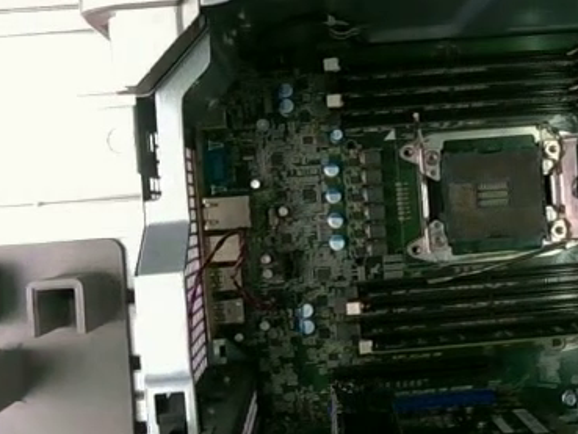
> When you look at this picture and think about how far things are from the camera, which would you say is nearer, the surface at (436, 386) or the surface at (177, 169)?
the surface at (177, 169)
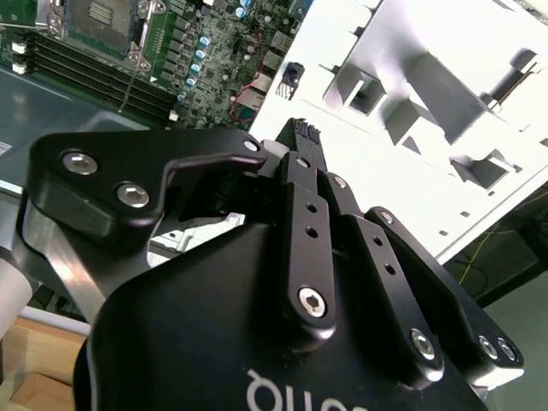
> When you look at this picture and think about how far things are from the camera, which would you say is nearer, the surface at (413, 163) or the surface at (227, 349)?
the surface at (227, 349)
